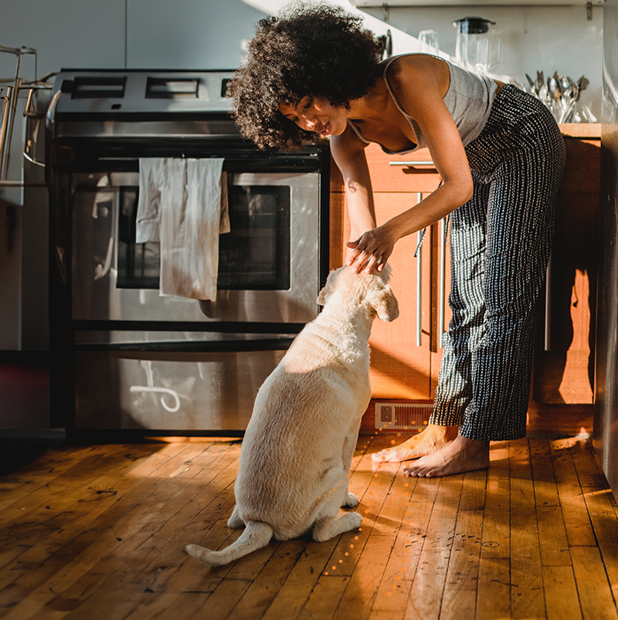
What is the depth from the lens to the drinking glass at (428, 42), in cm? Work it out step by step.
Edge pixels: (429, 29), (429, 53)
Real size across the line of sight ≈ 11.0 cm
Size in the image = 53 - 29 = 24 px
Focal length ≈ 640 px
Distance from the camera = focal length * real size / size in the image = 640 * 11.0 / 24 = 293.3 cm
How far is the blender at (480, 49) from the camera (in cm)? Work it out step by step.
Edge pixels: (477, 17), (478, 72)
Real size across the line of sight ≈ 25.4 cm
Size in the image = sqrt((478 - 477)^2 + (72 - 17)^2) = 55 px
Distance from the camera = focal length * real size / size in the image = 640 * 25.4 / 55 = 295.6 cm
